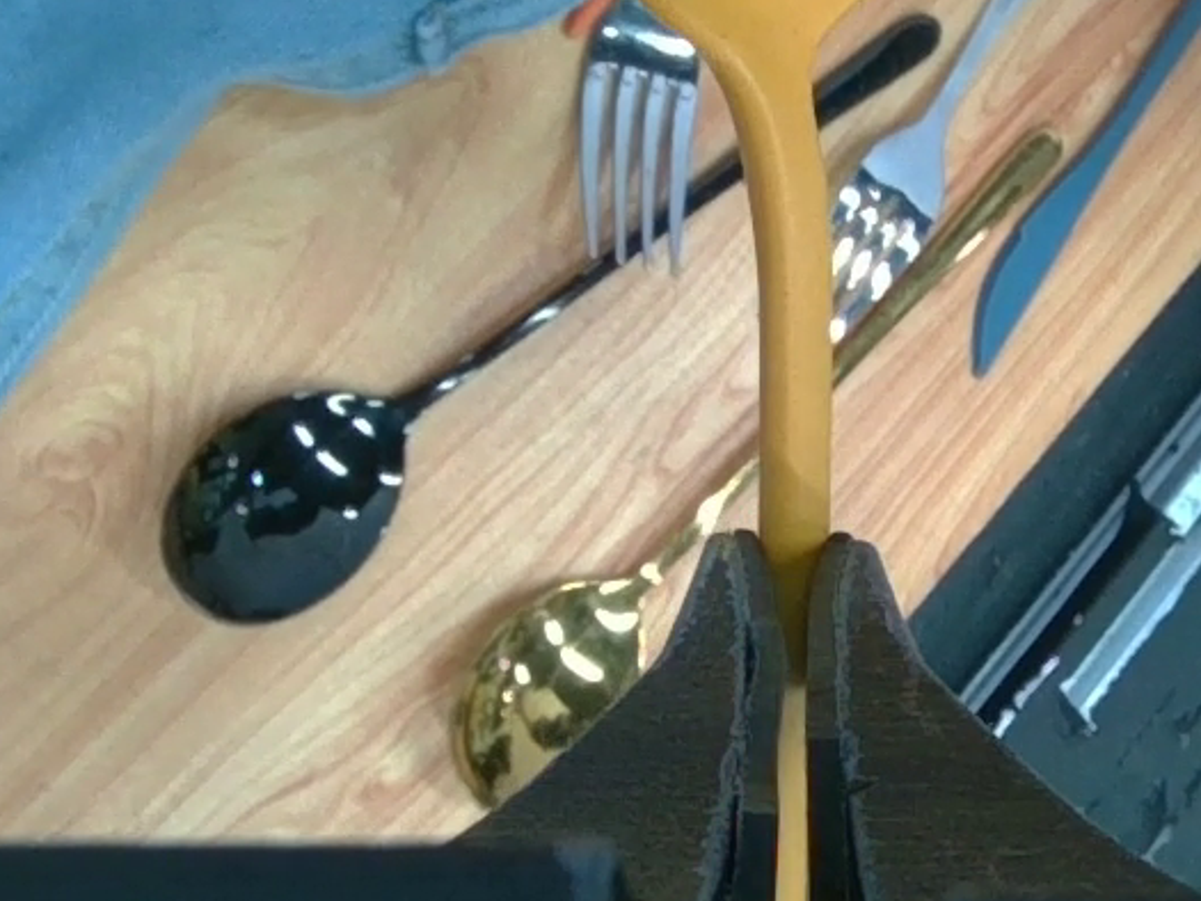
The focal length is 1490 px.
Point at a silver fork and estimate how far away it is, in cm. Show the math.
Location: (637, 72)
Opposite edges: (581, 125), (692, 136)
Size in the image = sqrt((692 - 581)^2 + (136 - 125)^2) = 112 px
True size: about 2.5 cm
Distance from the camera = focal length * true size / size in the image = 1490 * 2.5 / 112 = 33.3 cm
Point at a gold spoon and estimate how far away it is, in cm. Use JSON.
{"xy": [557, 671], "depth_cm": 30.7}
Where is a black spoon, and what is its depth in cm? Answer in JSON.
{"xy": [282, 506], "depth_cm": 28.1}
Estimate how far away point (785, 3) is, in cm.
12.7
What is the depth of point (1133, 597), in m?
0.401
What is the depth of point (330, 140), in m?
0.303
